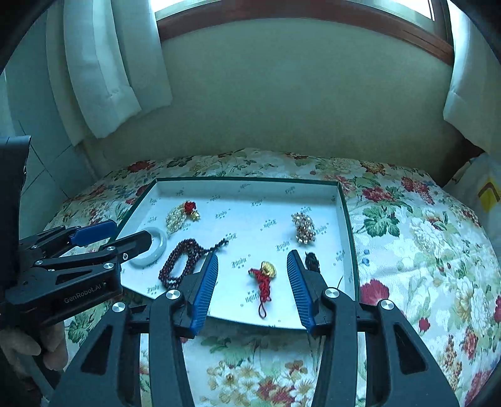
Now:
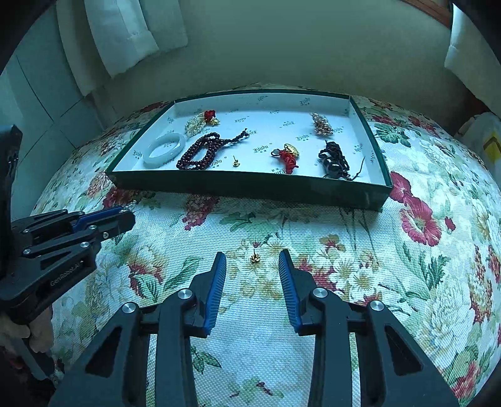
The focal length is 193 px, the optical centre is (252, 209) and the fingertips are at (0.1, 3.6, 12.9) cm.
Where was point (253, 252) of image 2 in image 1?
[228, 372]
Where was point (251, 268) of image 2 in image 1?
[227, 384]
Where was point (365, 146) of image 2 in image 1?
[347, 258]
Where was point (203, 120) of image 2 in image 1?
[184, 212]
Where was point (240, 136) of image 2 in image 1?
[219, 244]
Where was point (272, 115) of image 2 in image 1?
[254, 208]
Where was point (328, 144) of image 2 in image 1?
[308, 256]
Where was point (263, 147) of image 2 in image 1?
[241, 260]
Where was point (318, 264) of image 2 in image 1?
[281, 384]
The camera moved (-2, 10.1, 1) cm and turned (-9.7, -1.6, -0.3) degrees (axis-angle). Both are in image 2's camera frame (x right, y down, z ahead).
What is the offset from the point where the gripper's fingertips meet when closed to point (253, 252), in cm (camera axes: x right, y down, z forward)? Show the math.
Match in image 1: (228, 372)
Lens distortion: too large to triangulate
Estimated depth ≈ 15.3 cm
Right of the camera = (x - centre x) × depth / focal length = (253 - 252) × 15.3 / 193 = 0.1 cm
Down from the camera = (y - centre y) × depth / focal length = (252 - 209) × 15.3 / 193 = 3.4 cm
From the fingertips = (right, down, depth) - fingertips = (0.1, 3.4, 15.3) - (0.1, 3.6, 12.9) = (0.0, -0.2, 2.4) cm
Between the fingers? no
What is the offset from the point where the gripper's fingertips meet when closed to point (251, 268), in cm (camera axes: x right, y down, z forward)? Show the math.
Match in image 1: (227, 384)
Lens distortion: too large to triangulate
Estimated depth ≈ 14.5 cm
Right of the camera ≈ -0.1 cm
Down from the camera ≈ 4.6 cm
From the fingertips = (right, down, depth) - fingertips = (-0.1, 4.6, 14.5) - (0.1, 3.6, 12.9) = (-0.2, 1.0, 1.6) cm
Between the fingers? maybe
